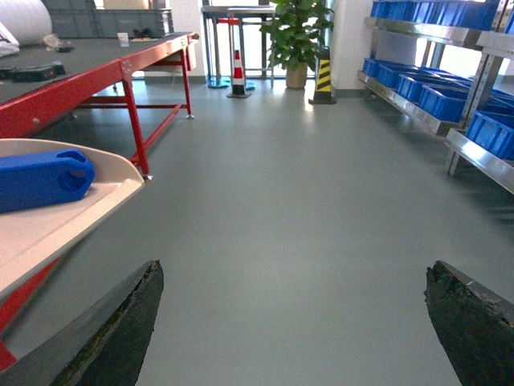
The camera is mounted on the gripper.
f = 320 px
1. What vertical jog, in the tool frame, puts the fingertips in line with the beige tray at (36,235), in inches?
3.8 in down.
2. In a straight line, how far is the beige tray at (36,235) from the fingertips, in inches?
10.7 in.
